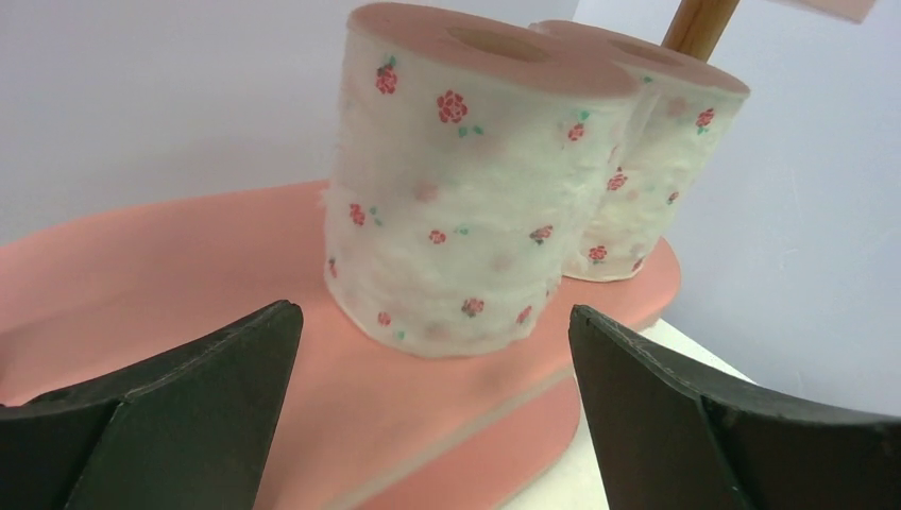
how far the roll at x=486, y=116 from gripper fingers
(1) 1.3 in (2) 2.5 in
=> 2
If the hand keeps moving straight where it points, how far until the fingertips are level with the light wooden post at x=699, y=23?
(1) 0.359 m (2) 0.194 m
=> 2
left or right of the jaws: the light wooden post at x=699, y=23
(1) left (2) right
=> 2
